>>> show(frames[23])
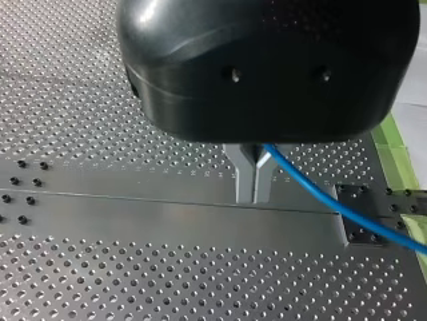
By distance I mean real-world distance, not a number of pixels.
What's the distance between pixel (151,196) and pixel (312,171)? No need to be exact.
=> 246 millimeters
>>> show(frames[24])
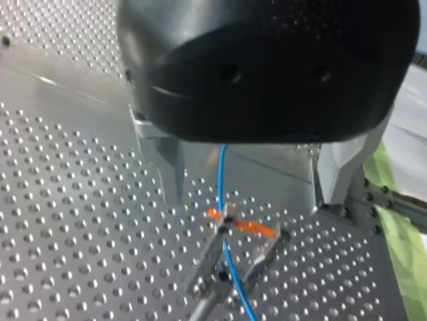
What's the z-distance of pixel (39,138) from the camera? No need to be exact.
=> 408 millimeters
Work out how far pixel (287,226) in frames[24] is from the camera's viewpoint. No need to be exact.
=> 434 millimeters
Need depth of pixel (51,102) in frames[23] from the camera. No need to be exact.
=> 663 millimeters
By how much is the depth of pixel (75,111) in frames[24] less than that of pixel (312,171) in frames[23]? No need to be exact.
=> 156 millimeters
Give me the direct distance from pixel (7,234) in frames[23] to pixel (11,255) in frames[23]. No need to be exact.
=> 30 millimeters
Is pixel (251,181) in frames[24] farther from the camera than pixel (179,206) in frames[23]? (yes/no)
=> no
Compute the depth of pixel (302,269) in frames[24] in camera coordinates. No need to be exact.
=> 395 millimeters
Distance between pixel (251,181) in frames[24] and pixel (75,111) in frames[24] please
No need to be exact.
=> 214 millimeters
